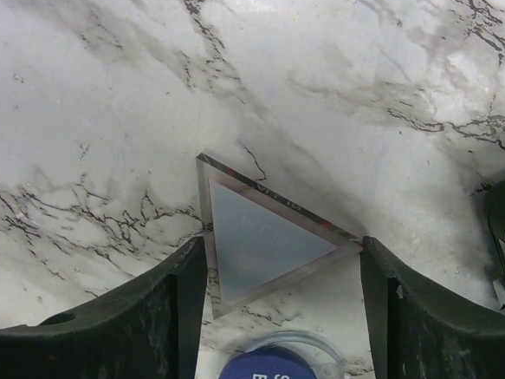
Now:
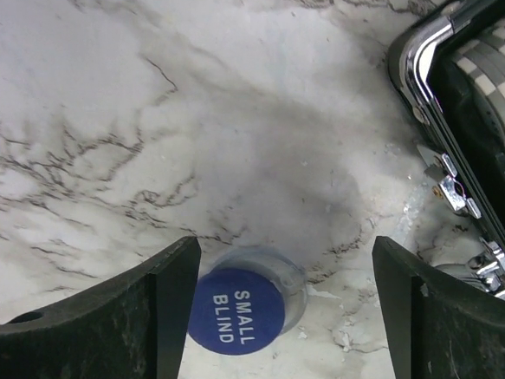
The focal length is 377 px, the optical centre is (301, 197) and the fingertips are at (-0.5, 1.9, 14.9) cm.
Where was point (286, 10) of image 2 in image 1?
[394, 128]
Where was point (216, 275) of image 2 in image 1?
[259, 356]
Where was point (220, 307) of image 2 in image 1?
out of view
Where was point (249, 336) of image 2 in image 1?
out of view
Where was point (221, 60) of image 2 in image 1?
[317, 160]
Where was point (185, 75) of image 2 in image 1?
[278, 167]
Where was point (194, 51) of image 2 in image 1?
[293, 148]
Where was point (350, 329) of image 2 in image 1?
out of view
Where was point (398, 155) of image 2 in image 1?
[467, 278]
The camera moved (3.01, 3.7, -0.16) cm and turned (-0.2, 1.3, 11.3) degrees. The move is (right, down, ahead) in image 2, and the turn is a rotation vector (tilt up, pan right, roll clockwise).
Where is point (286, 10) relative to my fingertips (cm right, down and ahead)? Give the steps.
In image 1: (394, 128)
Lens distortion: small
Corrected for the turn = (394, 128) rotated by (0.2, -1.3, -11.3) degrees = (370, 111)
Parallax in y = 111 - 10 = 101 px
Pixels from centre = 111 - 197 = -86 px
Depth = (focal length * move down - pixels from centre * move ahead) / parallax = (377 * 3.7 - (-86) * (-0.16)) / 101 = (1394.9 - 13.76) / 101 = 1381.14 / 101 = 13.7 cm
Right of the camera = (x - centre x) * depth / focal length = (286 - 301) * 13.7 / 377 = -0.5 cm
Down from the camera = (y - centre y) * depth / focal length = (10 - 197) * 13.7 / 377 = -6.8 cm
From the fingertips = (right, down, depth) - fingertips = (-0.5, -6.8, 13.7) - (-0.5, 1.9, 14.9) = (0.0, -8.7, -1.2) cm
Would the fingertips close on that exact spot? no
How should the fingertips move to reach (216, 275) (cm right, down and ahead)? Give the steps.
In image 1: (259, 356)
Lens distortion: small
Corrected for the turn = (259, 356) rotated by (0.2, -1.3, -11.3) degrees = (282, 361)
Parallax in y = 361 - 275 = 86 px
Pixels from centre = 361 - 197 = 164 px
Depth = (focal length * move down - pixels from centre * move ahead) / parallax = (377 * 3.7 - 164 * (-0.16)) / 86 = (1394.9 - (-26.24)) / 86 = 1421.14 / 86 = 16.5 cm
Right of the camera = (x - centre x) * depth / focal length = (216 - 301) * 16.5 / 377 = -3.7 cm
Down from the camera = (y - centre y) * depth / focal length = (275 - 197) * 16.5 / 377 = 3.4 cm
From the fingertips = (right, down, depth) - fingertips = (-3.7, 3.4, 16.5) - (-0.5, 1.9, 14.9) = (-3.2, 1.5, 1.6) cm
Would the fingertips close on that exact spot? no
